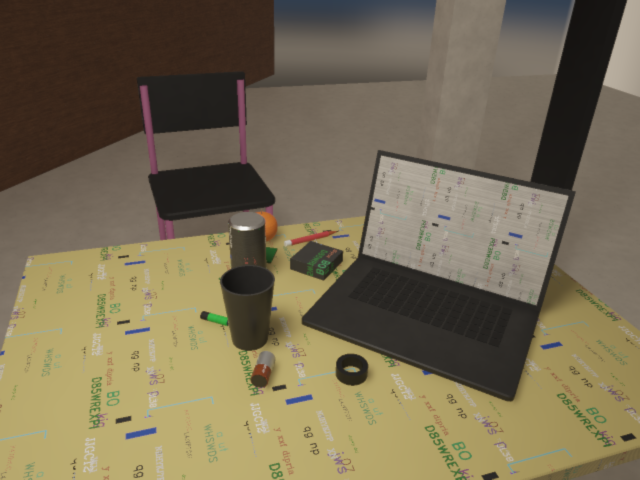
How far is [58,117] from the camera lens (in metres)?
3.330

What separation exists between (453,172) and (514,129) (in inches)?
148.84

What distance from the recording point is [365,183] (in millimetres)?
3348

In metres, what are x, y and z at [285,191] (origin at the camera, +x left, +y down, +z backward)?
(0.206, -0.290, -3.208)

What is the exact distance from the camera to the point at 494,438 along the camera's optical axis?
27.77 inches

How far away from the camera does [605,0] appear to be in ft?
5.934

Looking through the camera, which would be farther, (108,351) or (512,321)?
(512,321)

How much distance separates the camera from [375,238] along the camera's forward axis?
1.043m

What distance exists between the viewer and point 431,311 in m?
0.918

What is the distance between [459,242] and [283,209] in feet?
6.848

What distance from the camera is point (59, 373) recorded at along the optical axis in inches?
30.77

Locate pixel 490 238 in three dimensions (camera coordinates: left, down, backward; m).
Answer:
(-0.300, -0.003, -0.945)

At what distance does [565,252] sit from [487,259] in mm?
1969

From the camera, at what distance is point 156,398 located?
746 mm

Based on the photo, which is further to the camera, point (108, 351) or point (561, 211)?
point (561, 211)

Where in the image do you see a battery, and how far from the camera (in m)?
[263,369], 0.766 m

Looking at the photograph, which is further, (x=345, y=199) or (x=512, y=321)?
(x=345, y=199)

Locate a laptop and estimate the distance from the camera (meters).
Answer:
(448, 271), 0.990 meters

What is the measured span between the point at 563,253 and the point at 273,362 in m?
2.285
